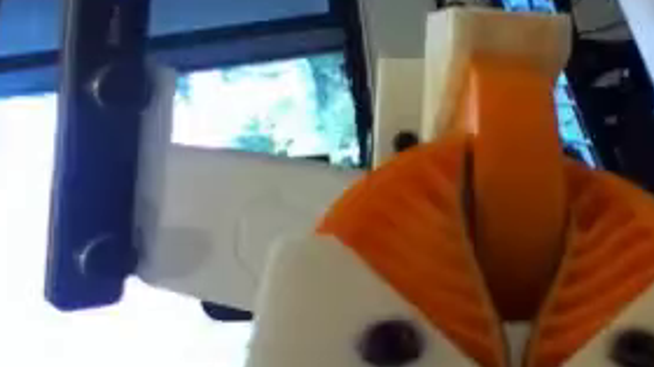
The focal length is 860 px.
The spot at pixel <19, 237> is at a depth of 9.6 feet.
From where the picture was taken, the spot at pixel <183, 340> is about 8.9 feet away.
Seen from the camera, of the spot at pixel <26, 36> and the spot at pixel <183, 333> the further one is the spot at pixel <26, 36>.
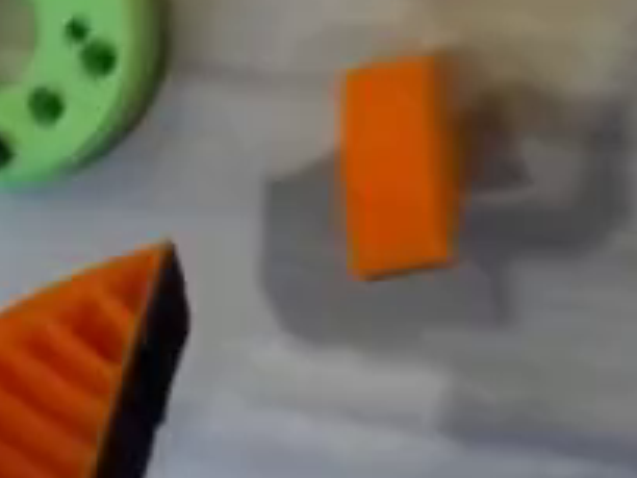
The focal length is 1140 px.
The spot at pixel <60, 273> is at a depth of 1.1 feet.
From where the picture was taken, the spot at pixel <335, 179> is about 1.0 feet away.
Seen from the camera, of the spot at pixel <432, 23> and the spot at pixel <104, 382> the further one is the spot at pixel <432, 23>.
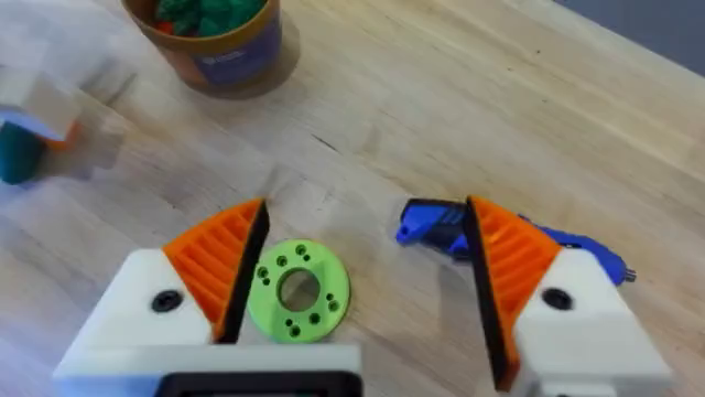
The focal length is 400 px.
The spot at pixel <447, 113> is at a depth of 1.4 feet.
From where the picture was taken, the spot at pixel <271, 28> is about 1.2 feet away.
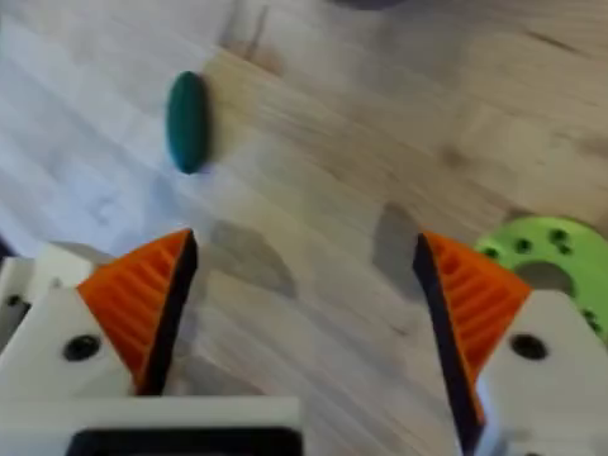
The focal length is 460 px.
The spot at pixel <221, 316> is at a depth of 1.4 feet.
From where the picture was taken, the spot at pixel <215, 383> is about 1.5 feet away.
